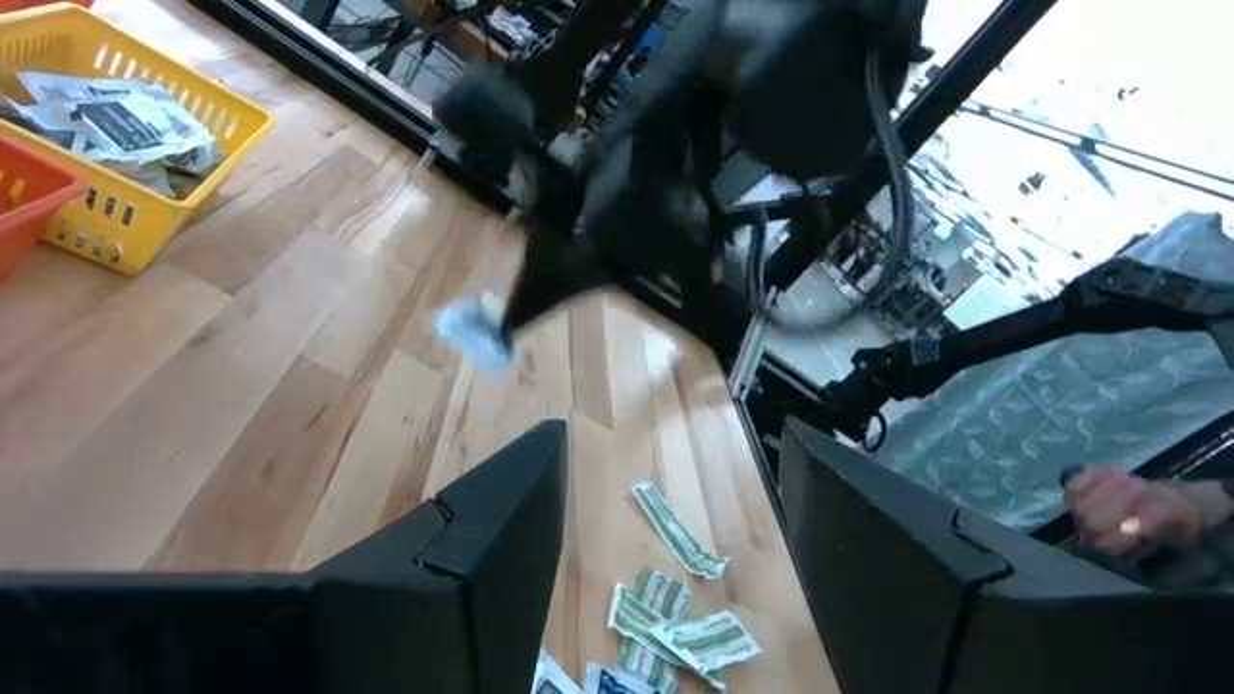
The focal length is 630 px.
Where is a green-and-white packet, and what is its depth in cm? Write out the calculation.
Pixel: (704, 565)
Opposite edges: (633, 491), (720, 576)
Span in the image = √((720 − 633)² + (576 − 491)²) = 122 px
Physical span ≈ 8.4 cm
Distance = focal length × physical span ÷ span in the image = 630 × 8.4 ÷ 122 = 43.4 cm
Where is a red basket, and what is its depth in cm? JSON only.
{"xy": [41, 186], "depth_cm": 25.1}
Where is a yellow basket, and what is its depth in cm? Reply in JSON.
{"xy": [122, 220], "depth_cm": 28.6}
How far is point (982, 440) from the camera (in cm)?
216.9
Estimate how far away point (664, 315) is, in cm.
79.6
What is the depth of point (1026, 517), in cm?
203.2
